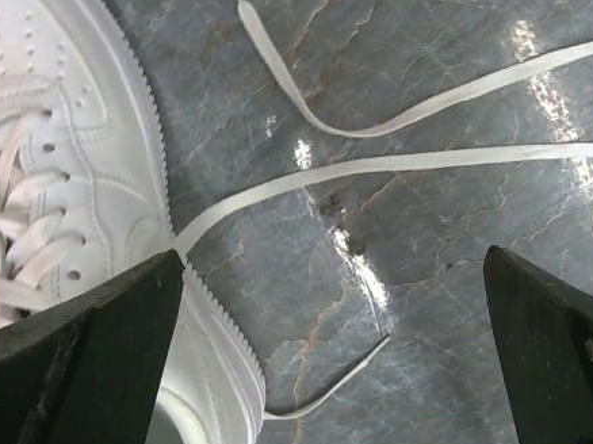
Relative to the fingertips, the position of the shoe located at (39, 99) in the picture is higher.
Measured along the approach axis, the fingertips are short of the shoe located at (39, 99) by 8cm.
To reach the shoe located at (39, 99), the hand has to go left.
